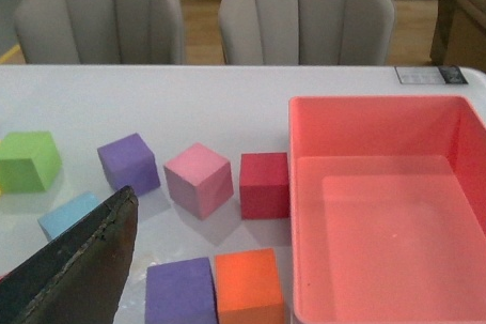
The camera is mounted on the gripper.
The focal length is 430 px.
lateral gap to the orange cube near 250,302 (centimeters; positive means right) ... -3.4
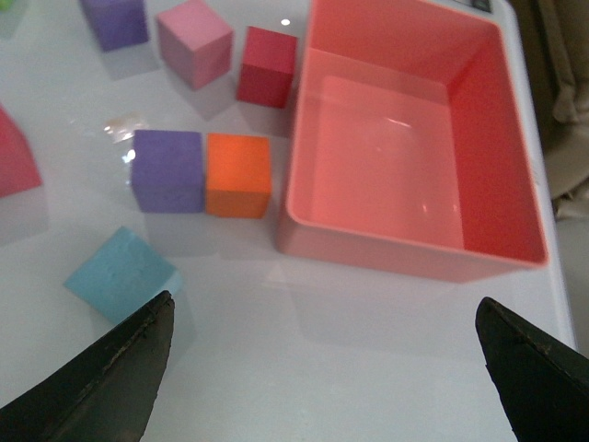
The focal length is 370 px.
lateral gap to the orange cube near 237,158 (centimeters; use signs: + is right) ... -6.2
